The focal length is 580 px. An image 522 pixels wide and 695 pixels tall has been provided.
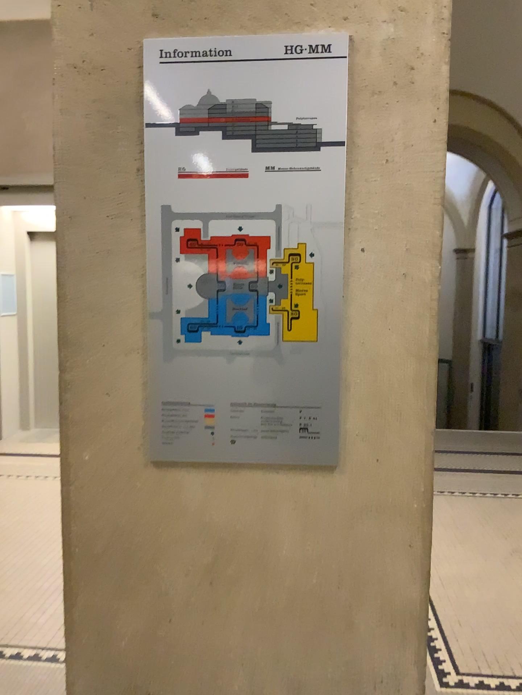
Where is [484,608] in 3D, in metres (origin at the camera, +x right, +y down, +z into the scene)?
(1.11, 1.33, 2.86)

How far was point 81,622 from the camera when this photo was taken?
4.38 ft

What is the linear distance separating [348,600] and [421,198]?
34.8 inches

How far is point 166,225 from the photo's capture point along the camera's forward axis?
4.05 ft

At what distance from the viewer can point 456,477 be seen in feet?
15.7

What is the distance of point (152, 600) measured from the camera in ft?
4.32

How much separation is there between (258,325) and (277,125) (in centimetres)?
42

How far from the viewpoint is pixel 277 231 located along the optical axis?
4.00ft

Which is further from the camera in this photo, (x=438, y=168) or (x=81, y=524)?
(x=81, y=524)

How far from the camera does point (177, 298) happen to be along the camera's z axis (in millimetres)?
1245

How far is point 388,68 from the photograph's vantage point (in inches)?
46.5

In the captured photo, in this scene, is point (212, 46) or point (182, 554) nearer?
point (212, 46)

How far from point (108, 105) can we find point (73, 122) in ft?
0.29

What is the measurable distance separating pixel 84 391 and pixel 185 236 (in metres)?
0.41

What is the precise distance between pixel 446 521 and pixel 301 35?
3.51 m

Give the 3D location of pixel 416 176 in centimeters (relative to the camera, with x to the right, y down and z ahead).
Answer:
(32, -34, 119)

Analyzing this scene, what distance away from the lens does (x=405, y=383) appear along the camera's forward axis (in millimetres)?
1239

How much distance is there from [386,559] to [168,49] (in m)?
1.18

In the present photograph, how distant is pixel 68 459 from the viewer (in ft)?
4.27

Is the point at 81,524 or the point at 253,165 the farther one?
the point at 81,524

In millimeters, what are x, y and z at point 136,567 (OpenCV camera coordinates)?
(-281, 517, 1313)
